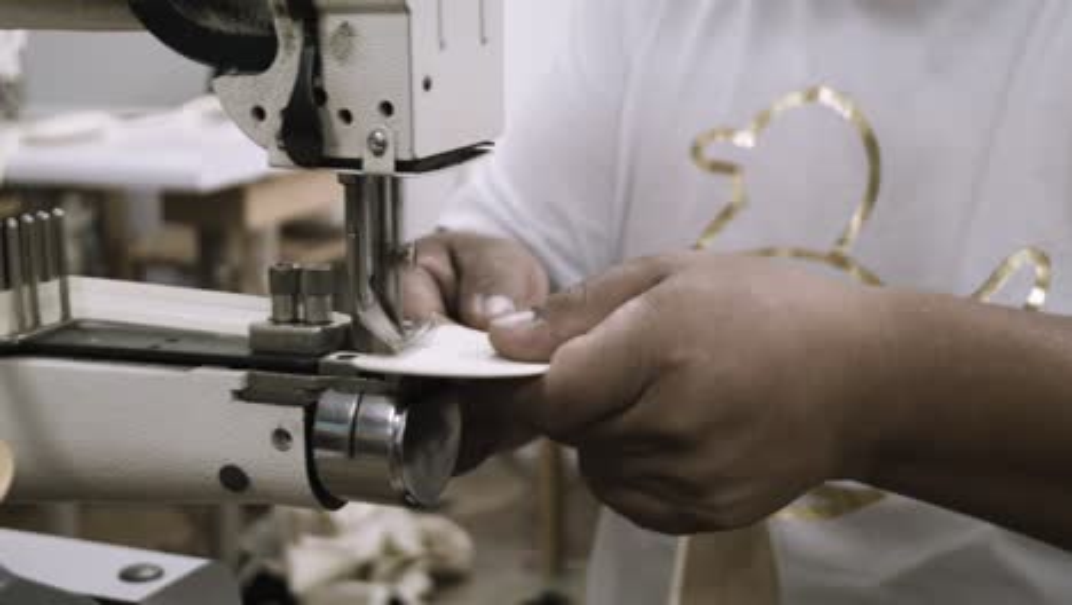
> please estimate depth for the machine shaft at column 374, row 262
Tell me briefly.
Roughly 73.1 centimetres from the viewpoint.
> how far away is the white fabric piece at column 450, row 358 from the camera in this shot
Tell me briefly.
About 72.3 centimetres from the camera.
> what is distance of the point at column 372, row 452 to the camera
Answer in a sentence.
I'd estimate 69.2 centimetres.
